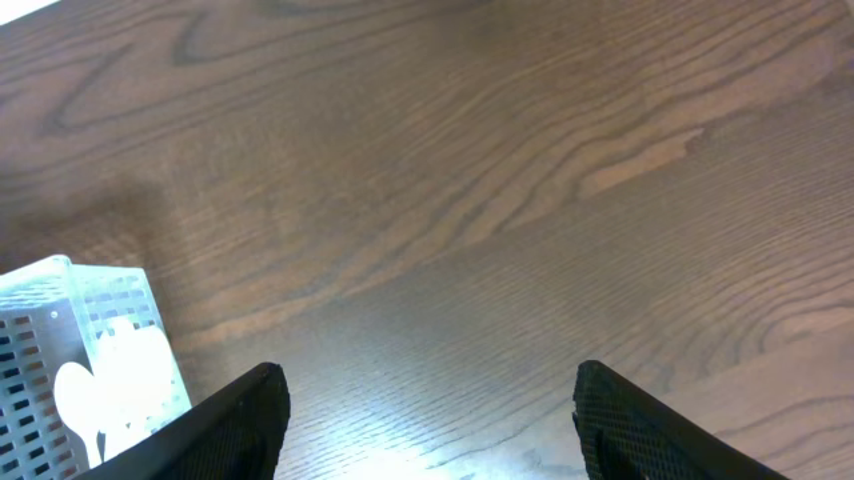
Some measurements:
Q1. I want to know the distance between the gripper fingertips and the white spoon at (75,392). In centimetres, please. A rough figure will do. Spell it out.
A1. forty-one centimetres

